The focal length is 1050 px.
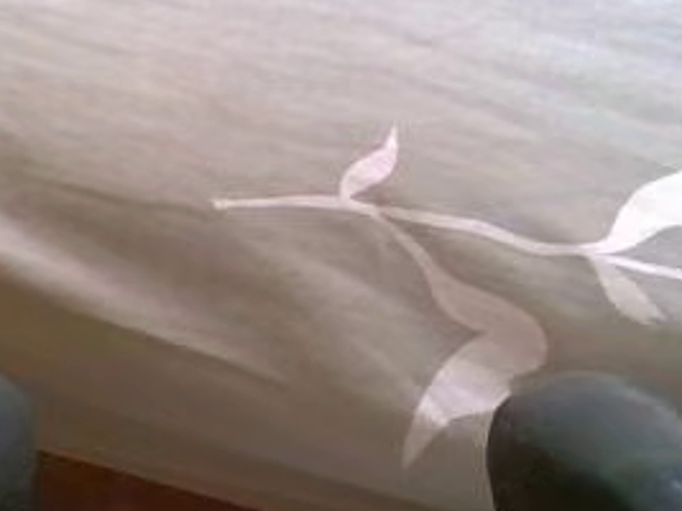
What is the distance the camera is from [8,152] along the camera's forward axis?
0.268 meters

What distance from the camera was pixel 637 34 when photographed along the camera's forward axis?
278 millimetres

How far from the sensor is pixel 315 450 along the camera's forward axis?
0.299 metres

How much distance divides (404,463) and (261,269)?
0.071 meters

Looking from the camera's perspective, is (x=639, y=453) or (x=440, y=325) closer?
(x=639, y=453)

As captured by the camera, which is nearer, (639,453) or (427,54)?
(639,453)

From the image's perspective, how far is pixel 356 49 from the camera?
0.273m

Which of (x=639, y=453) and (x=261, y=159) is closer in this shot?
(x=639, y=453)

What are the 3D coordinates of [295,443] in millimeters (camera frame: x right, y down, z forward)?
(-14, 55, 298)

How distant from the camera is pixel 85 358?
0.293 meters

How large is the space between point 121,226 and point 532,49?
11.5 centimetres

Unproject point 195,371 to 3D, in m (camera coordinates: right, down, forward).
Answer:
(-0.042, 0.033, 0.286)

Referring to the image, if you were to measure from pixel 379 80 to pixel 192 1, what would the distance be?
5.3 centimetres

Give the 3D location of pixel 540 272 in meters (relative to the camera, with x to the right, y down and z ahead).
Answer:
(0.050, 0.005, 0.270)

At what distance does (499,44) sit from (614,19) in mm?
29

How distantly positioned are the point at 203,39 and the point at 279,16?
0.068 feet

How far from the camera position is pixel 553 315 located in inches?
10.65

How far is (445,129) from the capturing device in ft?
0.892

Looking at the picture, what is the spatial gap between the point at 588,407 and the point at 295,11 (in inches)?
7.76

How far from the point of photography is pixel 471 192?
27.1 cm

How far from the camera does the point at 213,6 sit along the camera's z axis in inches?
10.74
